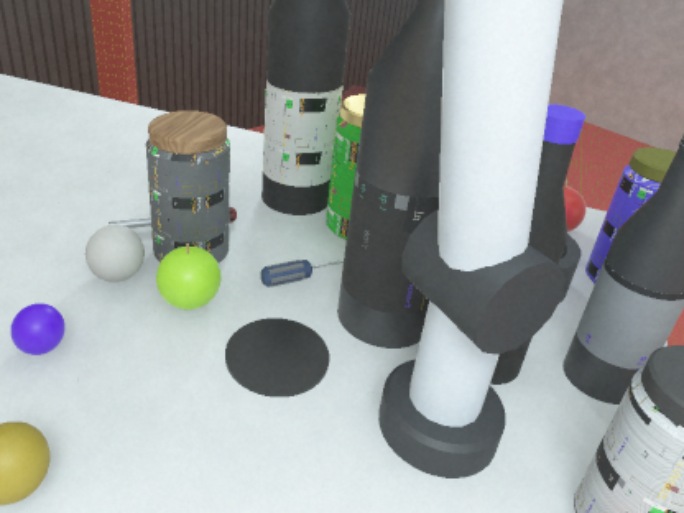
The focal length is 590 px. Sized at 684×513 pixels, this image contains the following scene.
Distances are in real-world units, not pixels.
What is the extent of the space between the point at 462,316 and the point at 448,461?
0.12m

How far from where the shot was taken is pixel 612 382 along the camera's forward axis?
508mm

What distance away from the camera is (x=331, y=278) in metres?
0.61

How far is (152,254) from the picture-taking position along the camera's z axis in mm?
613

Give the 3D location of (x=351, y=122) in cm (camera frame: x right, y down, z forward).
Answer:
(0.8, -13.8, 59.9)

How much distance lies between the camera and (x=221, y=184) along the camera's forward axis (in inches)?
21.86

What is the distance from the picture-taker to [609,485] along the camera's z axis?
15.33 inches

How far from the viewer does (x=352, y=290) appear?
0.53 m

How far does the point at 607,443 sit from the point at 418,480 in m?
0.12

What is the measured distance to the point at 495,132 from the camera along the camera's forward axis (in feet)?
0.97

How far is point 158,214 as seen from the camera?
558 millimetres

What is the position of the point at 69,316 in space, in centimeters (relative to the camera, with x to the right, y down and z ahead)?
(-25.1, 5.6, 52.1)

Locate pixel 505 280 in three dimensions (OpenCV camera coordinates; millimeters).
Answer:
(89, 12, 341)

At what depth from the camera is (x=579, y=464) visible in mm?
467
